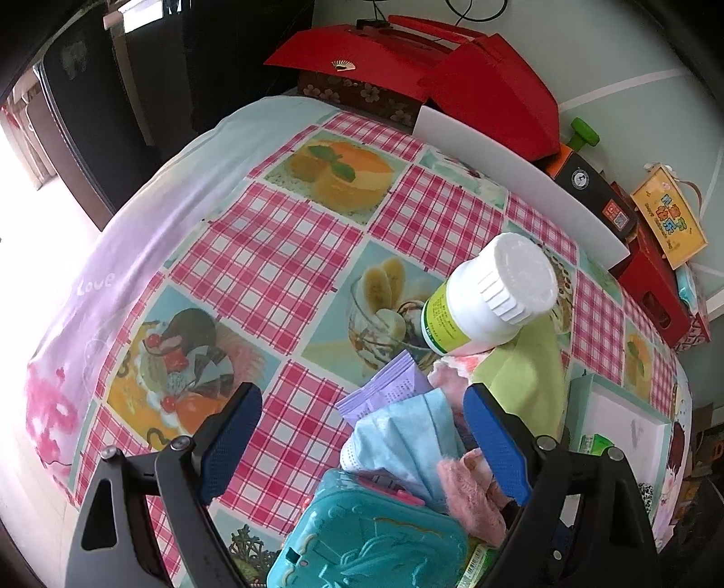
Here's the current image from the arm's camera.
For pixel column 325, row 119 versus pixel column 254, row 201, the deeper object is pixel column 325, row 119.
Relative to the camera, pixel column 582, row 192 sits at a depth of 28 cm.
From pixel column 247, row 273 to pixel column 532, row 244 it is 20 cm.
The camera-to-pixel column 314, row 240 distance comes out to 22 cm.
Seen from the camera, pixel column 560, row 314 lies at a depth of 24 cm.
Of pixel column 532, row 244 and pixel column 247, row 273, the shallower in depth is pixel column 532, row 244.
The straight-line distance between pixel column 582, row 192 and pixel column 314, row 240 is 38 cm.
